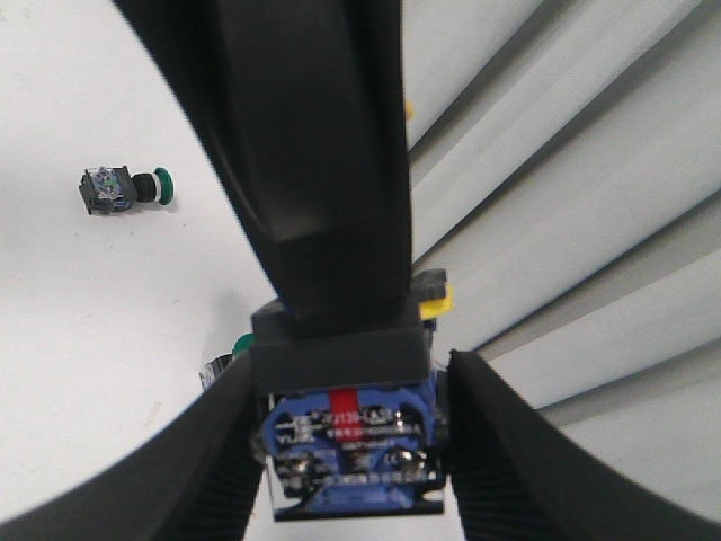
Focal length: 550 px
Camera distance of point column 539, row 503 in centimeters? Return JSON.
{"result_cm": 6.6}
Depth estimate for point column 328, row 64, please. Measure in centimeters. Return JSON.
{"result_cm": 6.9}
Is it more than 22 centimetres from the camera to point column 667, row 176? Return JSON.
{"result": true}
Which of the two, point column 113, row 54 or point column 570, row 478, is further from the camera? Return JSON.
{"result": "point column 113, row 54"}
